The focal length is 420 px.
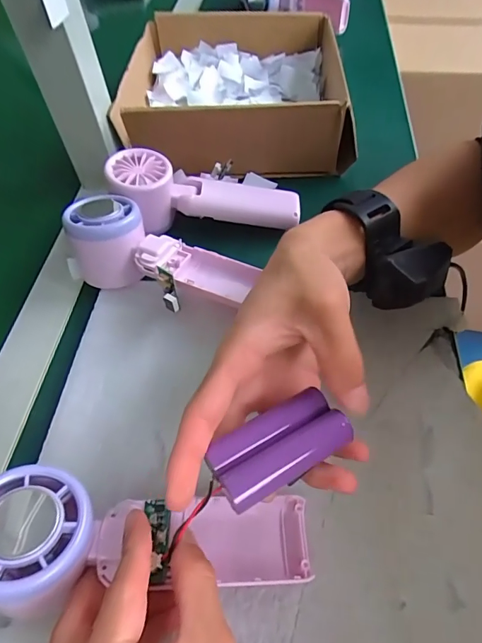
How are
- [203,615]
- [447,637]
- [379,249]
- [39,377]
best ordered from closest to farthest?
[203,615] → [447,637] → [379,249] → [39,377]

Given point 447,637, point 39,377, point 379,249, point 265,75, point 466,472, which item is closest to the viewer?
point 447,637

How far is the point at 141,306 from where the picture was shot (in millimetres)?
333

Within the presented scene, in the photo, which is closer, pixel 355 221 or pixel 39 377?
pixel 355 221

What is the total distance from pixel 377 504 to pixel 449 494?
0.043 meters

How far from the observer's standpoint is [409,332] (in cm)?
30.6

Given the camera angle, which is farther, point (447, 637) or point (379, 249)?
point (379, 249)

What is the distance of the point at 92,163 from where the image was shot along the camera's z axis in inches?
15.88

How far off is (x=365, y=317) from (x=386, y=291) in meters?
0.058

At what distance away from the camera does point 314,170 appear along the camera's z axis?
0.419 m

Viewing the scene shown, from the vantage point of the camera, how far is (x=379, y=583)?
219 mm

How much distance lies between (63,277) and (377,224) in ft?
0.824

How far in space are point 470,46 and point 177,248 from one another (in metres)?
0.883

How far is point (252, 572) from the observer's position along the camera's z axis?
21.7 centimetres

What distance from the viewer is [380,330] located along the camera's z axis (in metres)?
0.306

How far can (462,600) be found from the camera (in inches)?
8.24

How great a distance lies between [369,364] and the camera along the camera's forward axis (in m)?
0.289

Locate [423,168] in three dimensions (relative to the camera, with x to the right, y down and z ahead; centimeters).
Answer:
(14.4, -12.0, 32.4)

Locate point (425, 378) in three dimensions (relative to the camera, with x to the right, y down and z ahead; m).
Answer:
(0.129, 0.040, 0.285)

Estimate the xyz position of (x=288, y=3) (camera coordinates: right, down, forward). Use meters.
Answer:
(0.071, -0.464, 0.616)

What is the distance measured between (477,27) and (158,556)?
3.313 ft

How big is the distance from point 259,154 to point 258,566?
34.4cm

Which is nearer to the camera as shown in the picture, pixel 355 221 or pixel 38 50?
pixel 355 221
